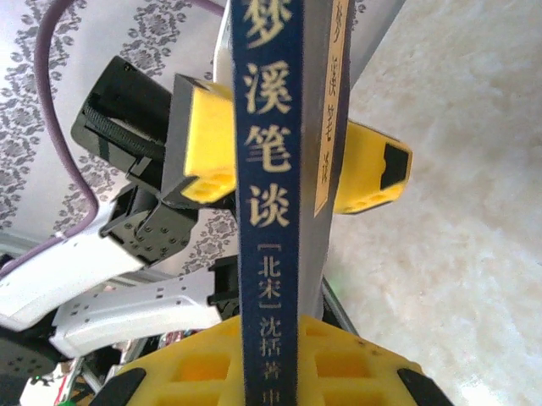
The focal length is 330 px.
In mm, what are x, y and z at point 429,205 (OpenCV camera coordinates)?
(174, -1, 365)

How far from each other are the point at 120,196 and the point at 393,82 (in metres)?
0.42

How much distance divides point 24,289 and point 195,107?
0.31m

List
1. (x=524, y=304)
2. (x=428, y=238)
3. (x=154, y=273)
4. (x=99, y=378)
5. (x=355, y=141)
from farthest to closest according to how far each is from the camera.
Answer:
(x=154, y=273)
(x=99, y=378)
(x=428, y=238)
(x=524, y=304)
(x=355, y=141)

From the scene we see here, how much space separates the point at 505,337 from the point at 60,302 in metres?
0.41

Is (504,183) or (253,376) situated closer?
(253,376)

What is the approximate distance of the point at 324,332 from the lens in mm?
79

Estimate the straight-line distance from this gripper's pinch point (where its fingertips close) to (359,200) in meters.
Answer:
0.11

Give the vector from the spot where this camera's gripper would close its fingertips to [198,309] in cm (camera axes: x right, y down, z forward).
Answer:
(-8.1, 7.9, 27.7)

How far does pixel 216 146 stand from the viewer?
4.99 inches

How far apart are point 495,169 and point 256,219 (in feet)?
1.13

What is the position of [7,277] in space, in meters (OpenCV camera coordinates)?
(-0.257, 0.069, 0.321)

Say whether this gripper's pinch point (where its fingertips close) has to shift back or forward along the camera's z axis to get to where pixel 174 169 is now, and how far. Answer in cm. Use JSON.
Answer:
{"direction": "forward", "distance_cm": 4.8}

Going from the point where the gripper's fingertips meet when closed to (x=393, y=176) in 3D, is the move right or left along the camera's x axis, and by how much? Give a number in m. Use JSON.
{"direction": "right", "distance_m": 0.062}

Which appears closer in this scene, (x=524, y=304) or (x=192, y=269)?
(x=524, y=304)

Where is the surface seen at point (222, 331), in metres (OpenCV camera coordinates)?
(-0.012, 0.030, 0.080)

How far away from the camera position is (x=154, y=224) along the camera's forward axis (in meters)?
0.28

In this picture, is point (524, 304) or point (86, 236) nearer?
point (524, 304)

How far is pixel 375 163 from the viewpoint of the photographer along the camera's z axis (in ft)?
0.58

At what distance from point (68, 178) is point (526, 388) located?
0.70 metres

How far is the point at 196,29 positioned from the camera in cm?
55.5

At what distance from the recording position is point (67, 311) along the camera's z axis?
1.263 feet

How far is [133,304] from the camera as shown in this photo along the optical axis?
0.38 meters

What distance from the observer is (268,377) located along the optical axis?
5.5 centimetres

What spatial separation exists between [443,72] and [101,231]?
0.44 metres

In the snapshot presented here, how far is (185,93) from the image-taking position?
13.7cm

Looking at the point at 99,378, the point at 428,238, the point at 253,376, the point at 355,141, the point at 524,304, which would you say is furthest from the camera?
the point at 99,378
